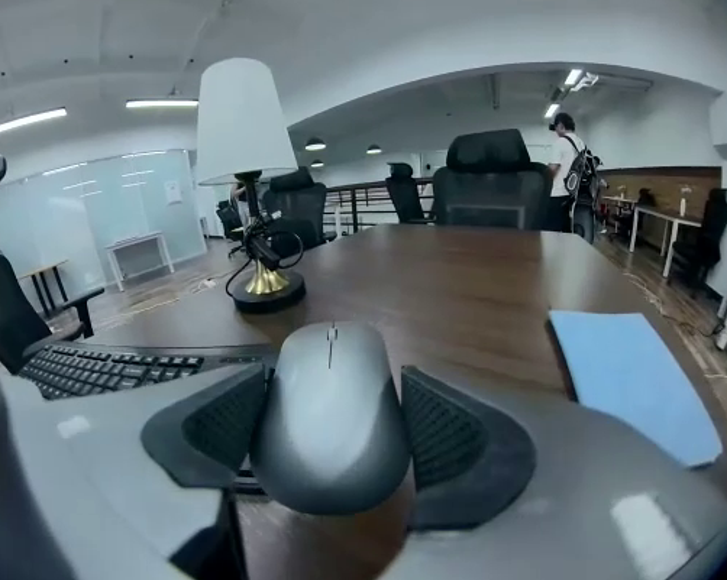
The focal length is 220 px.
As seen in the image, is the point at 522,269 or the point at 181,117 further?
the point at 181,117

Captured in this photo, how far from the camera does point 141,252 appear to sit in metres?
2.90

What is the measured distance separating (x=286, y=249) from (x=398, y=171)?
1.34 metres

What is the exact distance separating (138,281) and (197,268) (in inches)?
45.71

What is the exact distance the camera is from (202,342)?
0.24m

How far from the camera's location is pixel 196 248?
3.97m

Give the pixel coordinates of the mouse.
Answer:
(332, 417)

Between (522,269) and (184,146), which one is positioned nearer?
(522,269)

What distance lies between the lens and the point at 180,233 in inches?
140.96

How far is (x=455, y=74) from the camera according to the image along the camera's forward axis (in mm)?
1667

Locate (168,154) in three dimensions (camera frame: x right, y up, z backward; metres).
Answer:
(-3.976, 2.730, -2.873)

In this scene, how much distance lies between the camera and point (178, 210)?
3428 mm

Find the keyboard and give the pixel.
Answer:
[107, 368]

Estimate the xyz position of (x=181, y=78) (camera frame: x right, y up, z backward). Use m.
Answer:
(-3.235, 3.818, -2.002)

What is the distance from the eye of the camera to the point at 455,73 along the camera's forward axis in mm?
1641

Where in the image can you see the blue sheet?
(632, 385)

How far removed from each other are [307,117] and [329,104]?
0.48 m

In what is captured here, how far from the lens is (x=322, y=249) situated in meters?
0.65

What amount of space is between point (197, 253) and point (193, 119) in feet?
10.28

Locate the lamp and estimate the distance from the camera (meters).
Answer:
(242, 136), 0.205 meters

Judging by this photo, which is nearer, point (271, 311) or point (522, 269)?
point (271, 311)
